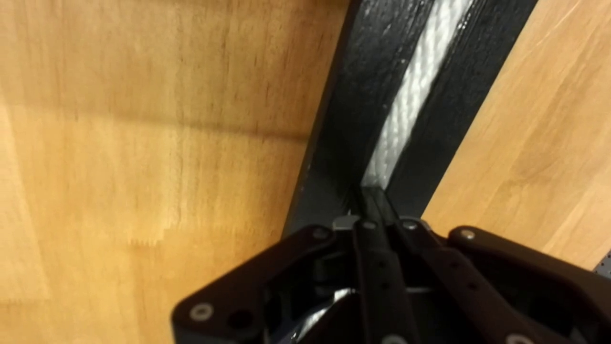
Input: depth of point x=567, y=171
No need to be exact.
Output: Roughly 26 centimetres.
Input: What's the range from the camera to point x=79, y=134? No need to be exact.
Output: Roughly 19 centimetres.
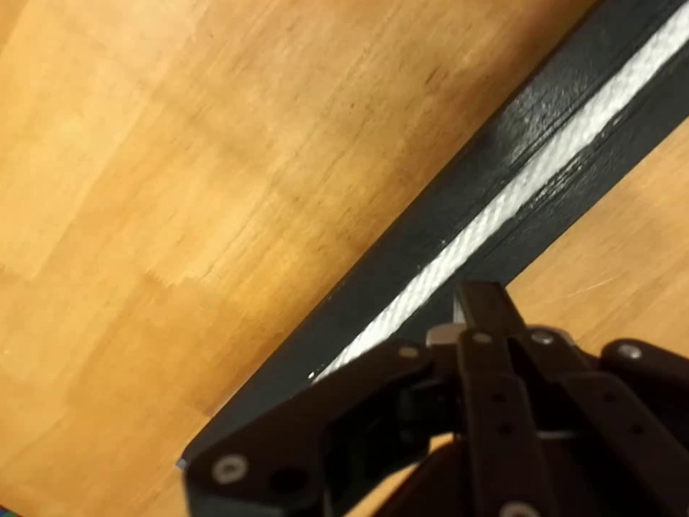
Input: depth of point x=85, y=301
No need to be exact.
Output: Roughly 38 centimetres.
Input: What's the range from the camera to point x=167, y=292? No need to be exact.
Output: Roughly 37 centimetres.
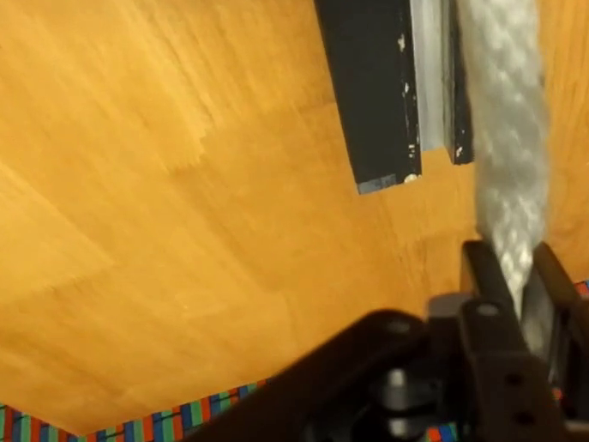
Input: depth of point x=277, y=327
No need to be exact.
Output: Roughly 47 centimetres.
Input: What's the range from the camera to point x=395, y=190? No need to be exact.
Output: Roughly 35 centimetres.
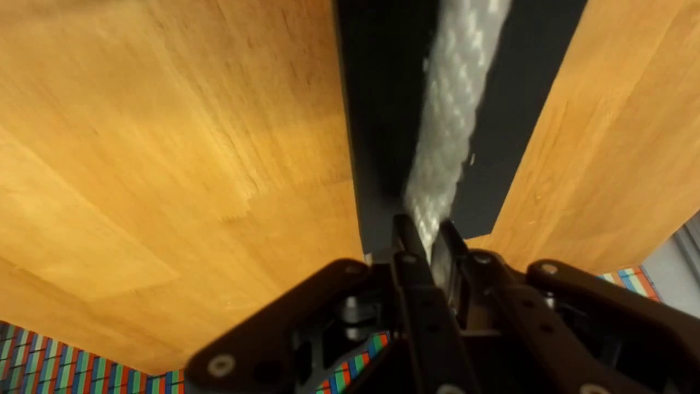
Input: depth of point x=475, y=33
No need to be exact.
Output: Roughly 10 centimetres.
Input: What's the range from the camera to point x=522, y=60? No need to be exact.
Output: Roughly 12 centimetres.
